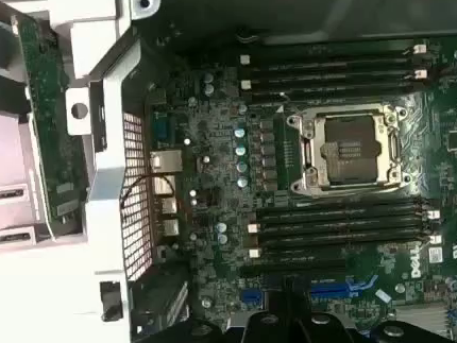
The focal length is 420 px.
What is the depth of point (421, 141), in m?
0.356
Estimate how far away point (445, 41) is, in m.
0.357
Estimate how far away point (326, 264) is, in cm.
35.2
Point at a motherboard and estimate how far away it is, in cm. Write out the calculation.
Pixel: (341, 171)
Endpoints: (329, 43), (341, 315)
Span in the image = sqrt((341 - 329)^2 + (315 - 43)^2) = 272 px
Physical span ≈ 23.1 cm
Depth = focal length * physical span / span in the image = 420 * 23.1 / 272 = 35.7 cm
